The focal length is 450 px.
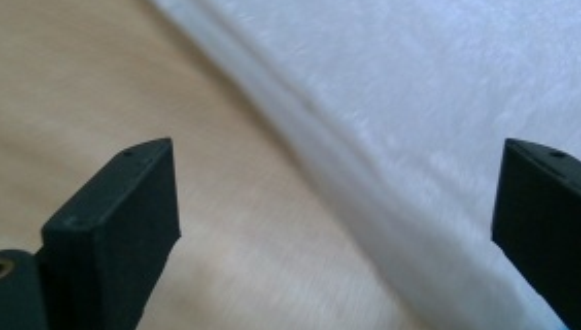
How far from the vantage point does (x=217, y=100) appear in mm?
156

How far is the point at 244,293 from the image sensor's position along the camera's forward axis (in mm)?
125

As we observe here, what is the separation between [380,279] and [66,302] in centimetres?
8.6

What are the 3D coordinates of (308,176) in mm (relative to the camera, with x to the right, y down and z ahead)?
(6, 3, 143)

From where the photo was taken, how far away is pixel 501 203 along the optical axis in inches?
3.81

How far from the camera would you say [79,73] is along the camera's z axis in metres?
0.160

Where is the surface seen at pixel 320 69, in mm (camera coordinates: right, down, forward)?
(11, -36, 164)

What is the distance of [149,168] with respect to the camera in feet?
0.271

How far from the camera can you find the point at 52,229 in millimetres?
64

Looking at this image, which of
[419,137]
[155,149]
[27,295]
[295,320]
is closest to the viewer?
[27,295]

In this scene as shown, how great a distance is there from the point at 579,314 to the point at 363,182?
0.074 m

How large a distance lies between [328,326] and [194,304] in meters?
0.036

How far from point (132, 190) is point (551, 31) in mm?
175

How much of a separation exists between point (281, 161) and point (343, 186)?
0.021m

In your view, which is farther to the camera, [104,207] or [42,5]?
[42,5]

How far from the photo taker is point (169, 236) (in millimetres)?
93

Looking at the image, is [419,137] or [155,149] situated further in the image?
[419,137]

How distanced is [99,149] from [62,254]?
3.46 inches

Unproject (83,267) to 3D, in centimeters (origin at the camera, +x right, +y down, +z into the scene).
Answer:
(-2.9, 1.4, 6.4)

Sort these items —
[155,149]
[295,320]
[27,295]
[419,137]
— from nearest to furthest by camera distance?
[27,295] → [155,149] → [295,320] → [419,137]

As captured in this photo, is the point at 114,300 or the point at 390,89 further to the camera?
the point at 390,89

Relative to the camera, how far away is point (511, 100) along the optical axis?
0.158 m

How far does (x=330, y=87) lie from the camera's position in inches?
6.31
